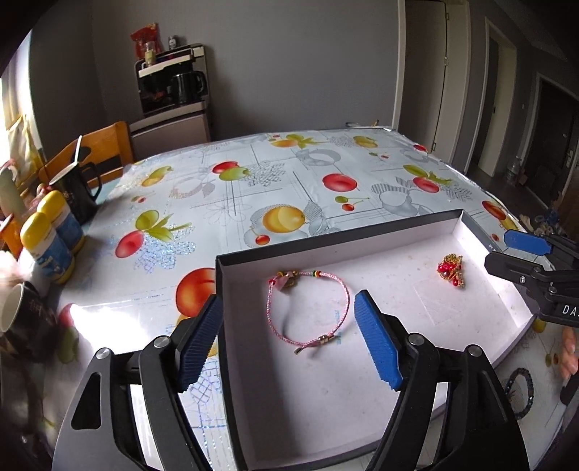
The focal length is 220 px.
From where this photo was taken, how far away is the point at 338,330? Roughly 6.6 in.
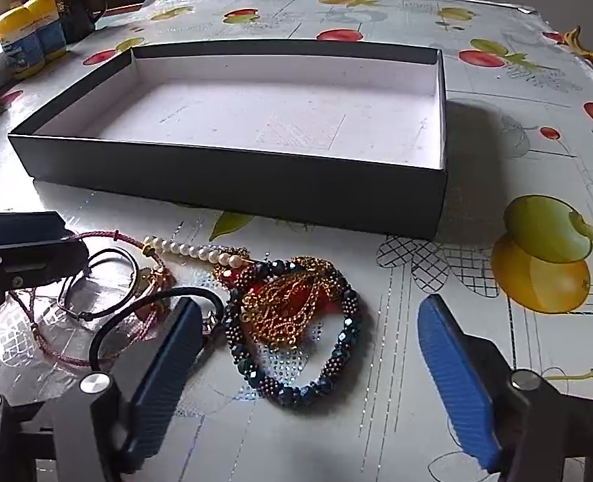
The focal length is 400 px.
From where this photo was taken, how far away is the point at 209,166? Roughly 7.5 in.
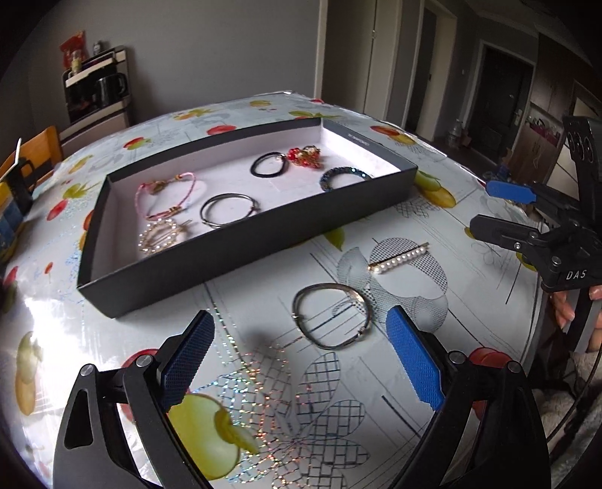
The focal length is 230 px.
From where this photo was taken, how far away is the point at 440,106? Roughly 88.5 in.
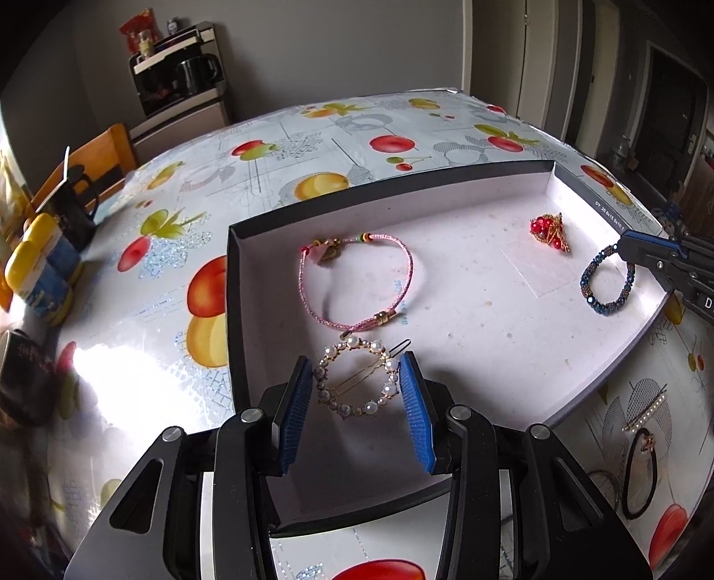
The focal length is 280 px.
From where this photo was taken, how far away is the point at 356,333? Roughly 5.9 in.
